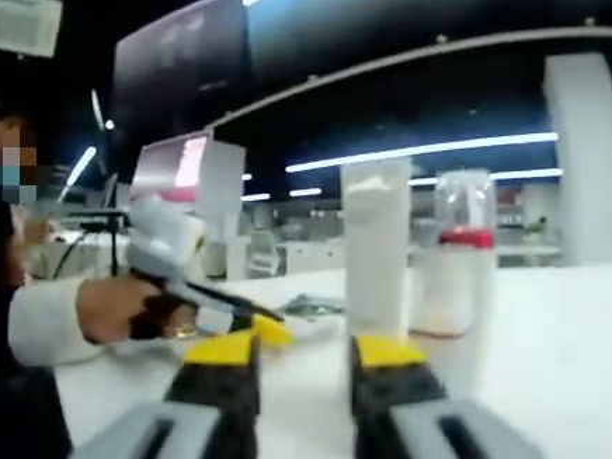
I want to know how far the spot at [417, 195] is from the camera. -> about 537 cm
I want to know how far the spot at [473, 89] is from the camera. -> about 292 cm
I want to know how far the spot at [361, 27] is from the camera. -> about 223 cm
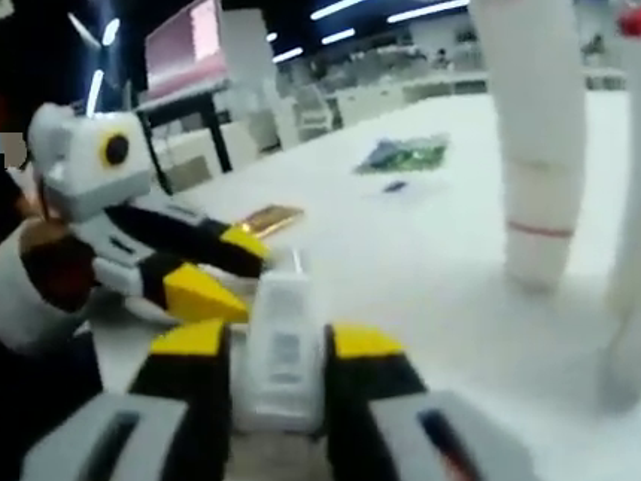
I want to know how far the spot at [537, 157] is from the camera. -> about 11 cm
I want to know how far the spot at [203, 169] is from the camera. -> about 188 cm
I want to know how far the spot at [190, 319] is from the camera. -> about 16 cm
